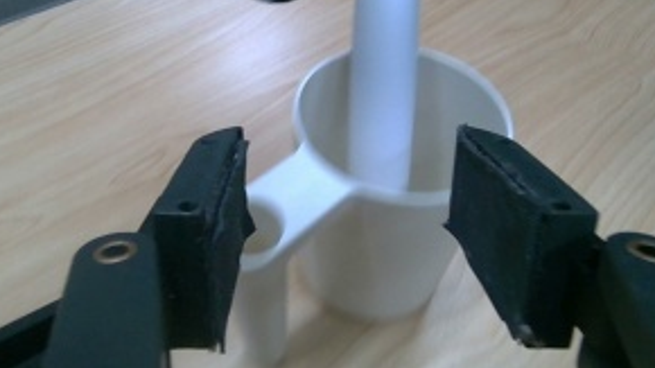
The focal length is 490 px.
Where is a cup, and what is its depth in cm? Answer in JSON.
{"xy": [362, 233], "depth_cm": 16.3}
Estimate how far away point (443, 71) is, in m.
0.192
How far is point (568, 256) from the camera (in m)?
0.071
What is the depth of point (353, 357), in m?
0.207
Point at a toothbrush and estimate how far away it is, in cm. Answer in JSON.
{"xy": [382, 77], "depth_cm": 16.5}
